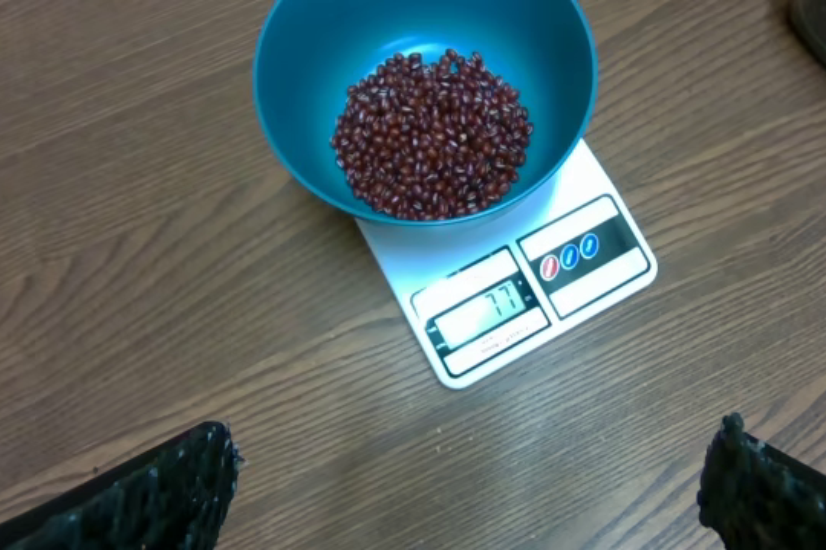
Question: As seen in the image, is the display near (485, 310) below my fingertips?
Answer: no

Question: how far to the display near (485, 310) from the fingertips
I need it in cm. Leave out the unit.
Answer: 20.3

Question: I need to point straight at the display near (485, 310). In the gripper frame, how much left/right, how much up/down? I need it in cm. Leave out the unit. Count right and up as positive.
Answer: (0.5, -7.8)

